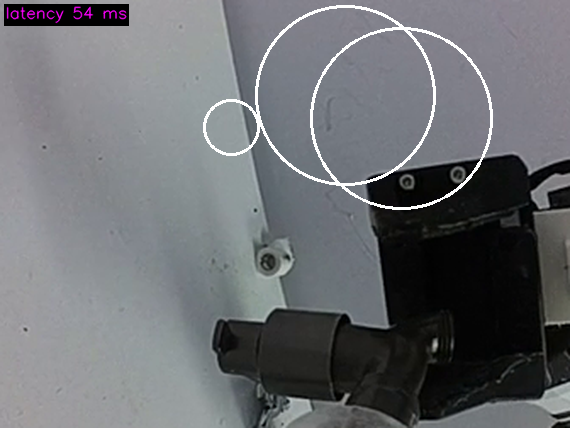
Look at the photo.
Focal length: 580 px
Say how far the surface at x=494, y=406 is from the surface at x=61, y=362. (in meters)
0.601
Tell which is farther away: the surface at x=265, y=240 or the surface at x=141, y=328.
surface at x=265, y=240
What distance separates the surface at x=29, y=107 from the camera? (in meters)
0.446
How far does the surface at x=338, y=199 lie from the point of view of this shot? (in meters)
0.797
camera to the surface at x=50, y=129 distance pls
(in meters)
0.466
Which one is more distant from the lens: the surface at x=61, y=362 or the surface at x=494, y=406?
surface at x=494, y=406
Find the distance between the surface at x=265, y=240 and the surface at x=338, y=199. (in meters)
0.115
